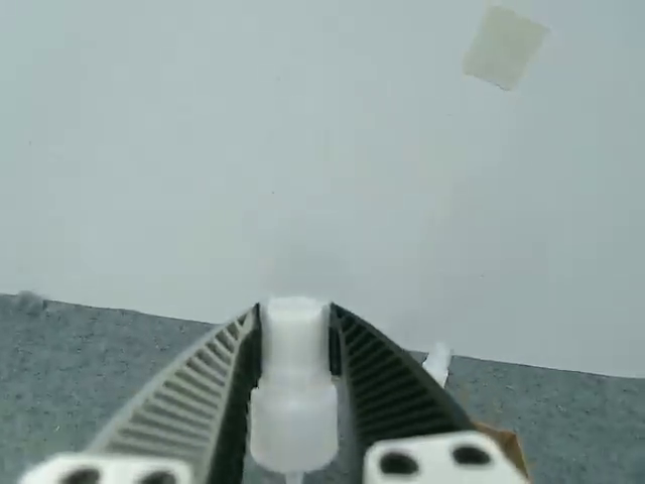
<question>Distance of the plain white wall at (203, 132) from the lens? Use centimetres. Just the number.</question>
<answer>43.7</answer>
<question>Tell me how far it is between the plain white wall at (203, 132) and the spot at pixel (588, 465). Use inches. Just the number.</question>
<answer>21.1</answer>
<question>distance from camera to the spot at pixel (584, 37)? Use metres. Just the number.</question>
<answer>0.397</answer>
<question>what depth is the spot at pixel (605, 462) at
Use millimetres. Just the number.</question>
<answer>502</answer>
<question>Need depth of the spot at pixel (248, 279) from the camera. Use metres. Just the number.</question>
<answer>0.542</answer>
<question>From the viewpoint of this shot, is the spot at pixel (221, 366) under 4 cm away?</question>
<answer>Nope</answer>
